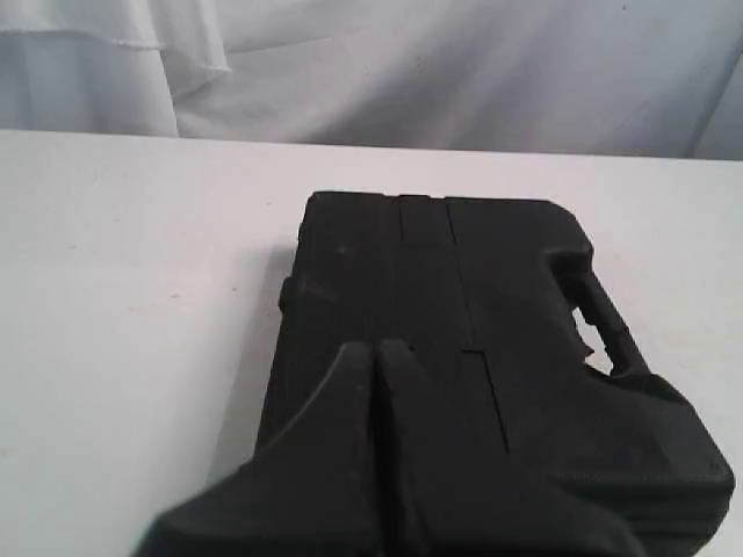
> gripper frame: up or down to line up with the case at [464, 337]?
Down.
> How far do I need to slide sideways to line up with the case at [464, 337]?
Right 5.0 cm.
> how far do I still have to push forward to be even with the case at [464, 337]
17.4 cm.
